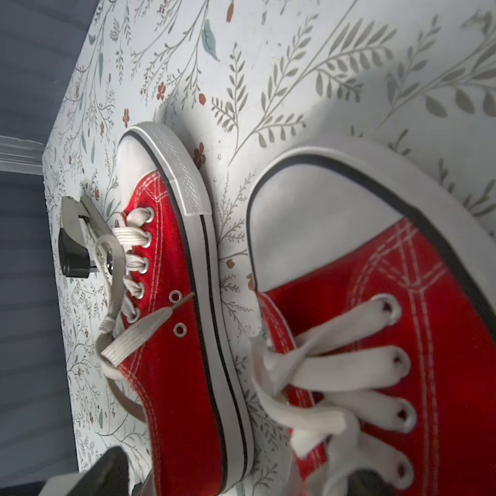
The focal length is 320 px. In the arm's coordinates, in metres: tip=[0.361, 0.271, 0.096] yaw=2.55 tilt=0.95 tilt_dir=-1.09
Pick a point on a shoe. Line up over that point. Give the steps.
Shoe: pixel (160, 344)
Where the gripper would land: (310, 428)
Error right in the image: about -0.103 m
Error up in the image: about 0.009 m
Image right, in the arm's axes = (cos(yaw), sin(yaw)) = (cos(2.55), sin(2.55)) = (-0.830, 0.558)
Image up, in the arm's axes = (-sin(yaw), cos(yaw)) = (-0.558, -0.830)
Move = error right * image right + error up * image up = -0.103 * (-0.830, 0.558) + 0.009 * (-0.558, -0.830) = (0.080, -0.065) m
Target = tip + move = (0.361, 0.271) + (0.080, -0.065) = (0.441, 0.206) m
Distance to move = sqrt(0.080^2 + (-0.065)^2) = 0.103 m
Lined up before moving (within 0.02 m)? 0.103 >= 0.02, so no
